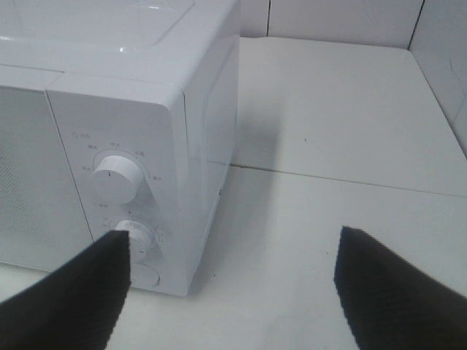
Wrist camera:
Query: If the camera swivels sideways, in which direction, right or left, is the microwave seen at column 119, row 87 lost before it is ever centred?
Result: right
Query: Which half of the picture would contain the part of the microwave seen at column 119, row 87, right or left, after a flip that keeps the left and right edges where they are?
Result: left
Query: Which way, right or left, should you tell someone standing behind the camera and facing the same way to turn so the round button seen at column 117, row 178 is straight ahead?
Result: left
